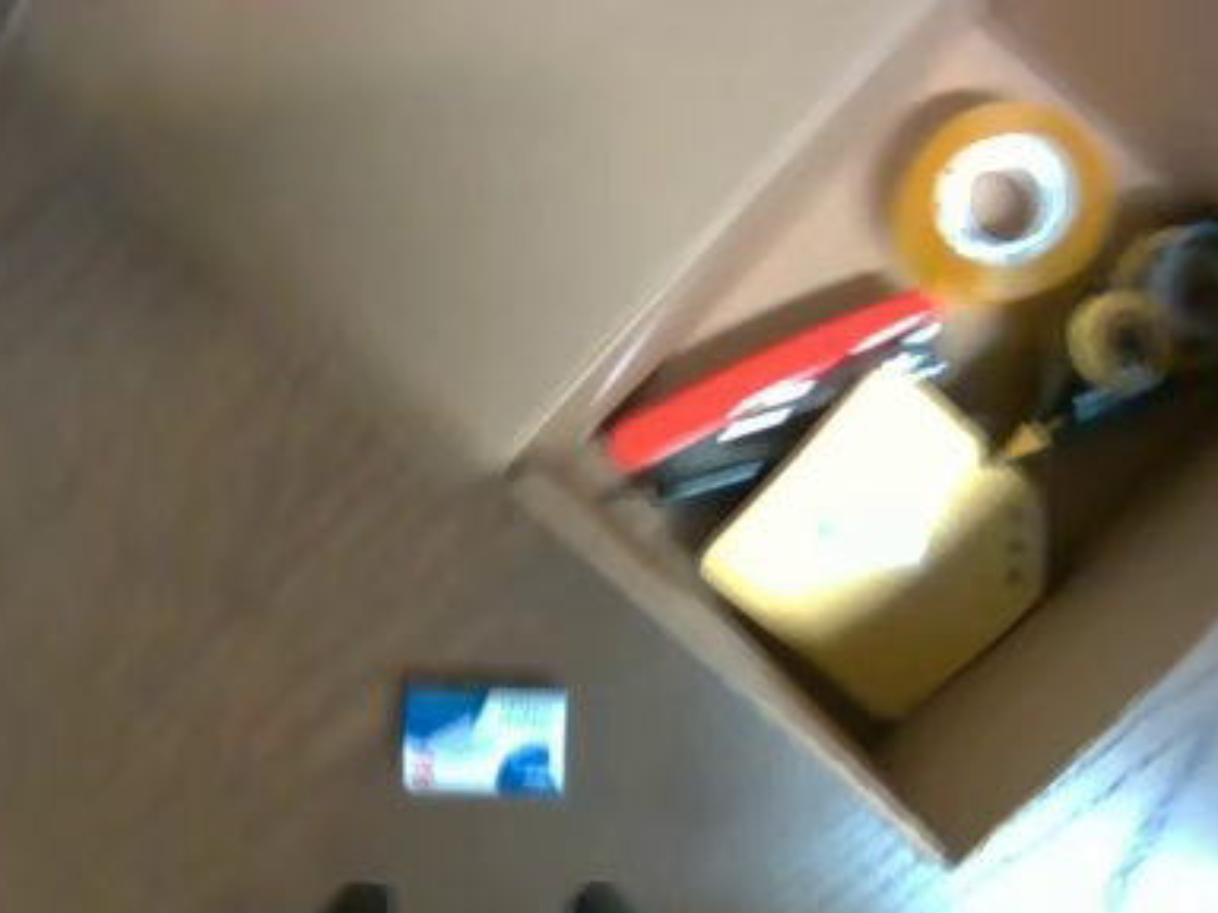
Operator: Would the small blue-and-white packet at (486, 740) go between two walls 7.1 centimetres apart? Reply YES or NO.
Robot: YES
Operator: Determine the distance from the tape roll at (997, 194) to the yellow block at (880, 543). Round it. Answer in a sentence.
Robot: Measured point to point, the tape roll at (997, 194) and the yellow block at (880, 543) are 11 centimetres apart.
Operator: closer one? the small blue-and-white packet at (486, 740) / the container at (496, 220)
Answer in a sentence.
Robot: In the comparison between the small blue-and-white packet at (486, 740) and the container at (496, 220), the closer to the camera is the container.
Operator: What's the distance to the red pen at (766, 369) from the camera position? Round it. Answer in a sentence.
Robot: The red pen at (766, 369) has a depth from the camera of 30 centimetres.
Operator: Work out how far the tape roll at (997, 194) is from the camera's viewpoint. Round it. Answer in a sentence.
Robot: Looking through the camera, the tape roll at (997, 194) is about 30 centimetres away.
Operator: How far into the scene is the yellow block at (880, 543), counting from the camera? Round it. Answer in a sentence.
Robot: In camera coordinates, the yellow block at (880, 543) has a depth of 30 centimetres.
